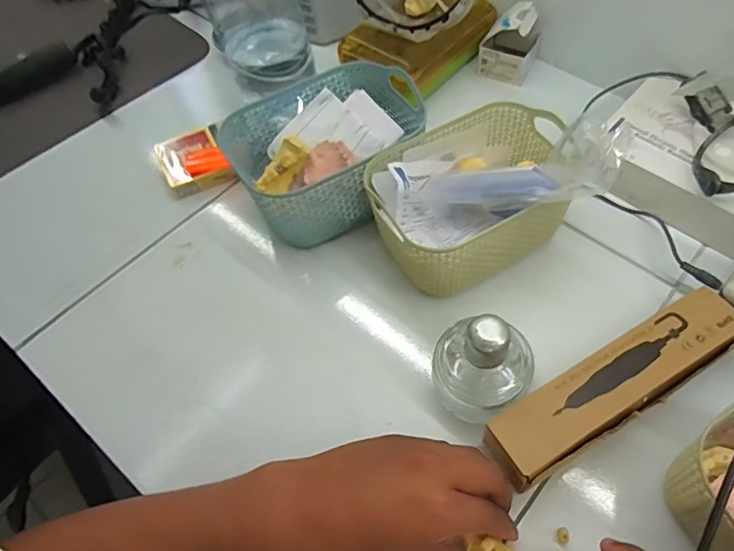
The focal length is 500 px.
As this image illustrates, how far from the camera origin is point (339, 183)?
0.43 m

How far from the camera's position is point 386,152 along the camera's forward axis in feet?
1.40

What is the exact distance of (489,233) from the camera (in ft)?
1.22

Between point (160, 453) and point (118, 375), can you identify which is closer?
point (160, 453)

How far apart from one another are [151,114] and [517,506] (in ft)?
1.90

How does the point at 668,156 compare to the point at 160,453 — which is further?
the point at 668,156

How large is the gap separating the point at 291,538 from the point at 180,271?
0.29m

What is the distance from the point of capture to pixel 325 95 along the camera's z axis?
1.616 feet

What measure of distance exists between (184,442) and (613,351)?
13.03 inches

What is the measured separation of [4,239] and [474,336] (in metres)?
0.48

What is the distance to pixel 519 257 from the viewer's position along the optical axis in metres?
0.44

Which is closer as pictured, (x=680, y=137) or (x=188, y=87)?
(x=680, y=137)

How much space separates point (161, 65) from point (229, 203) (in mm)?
233

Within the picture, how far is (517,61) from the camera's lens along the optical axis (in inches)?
22.21

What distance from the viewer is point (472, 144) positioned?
469 millimetres

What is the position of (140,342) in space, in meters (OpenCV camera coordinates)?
(-0.190, 0.059, 0.456)

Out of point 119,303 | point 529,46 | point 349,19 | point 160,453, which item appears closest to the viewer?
point 160,453

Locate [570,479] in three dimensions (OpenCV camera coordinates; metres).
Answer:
(0.149, 0.150, 0.342)

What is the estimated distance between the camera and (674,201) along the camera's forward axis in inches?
17.33

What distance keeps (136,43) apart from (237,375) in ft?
1.53

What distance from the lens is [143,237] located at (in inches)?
20.58

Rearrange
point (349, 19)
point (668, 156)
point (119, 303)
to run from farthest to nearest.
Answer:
point (349, 19)
point (119, 303)
point (668, 156)

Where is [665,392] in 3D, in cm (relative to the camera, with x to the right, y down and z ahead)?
(21.8, 8.5, 33.6)
